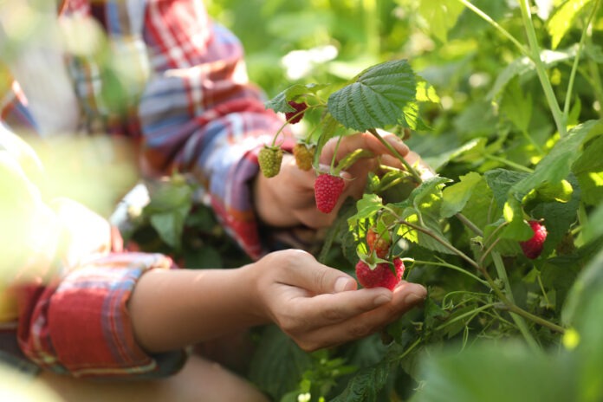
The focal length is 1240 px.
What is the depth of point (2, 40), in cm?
99.9
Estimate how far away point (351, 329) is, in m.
0.72
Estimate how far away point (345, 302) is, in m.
0.69
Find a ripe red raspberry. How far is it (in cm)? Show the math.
Location: (379, 274)
Endpoints: (356, 275), (403, 272)
Size in pixels = √((403 - 356)² + (275 - 272)²) = 47 px
True size ≈ 2.6 cm
Depth = focal length × true size / size in pixels = 1240 × 2.6 / 47 = 68.6 cm
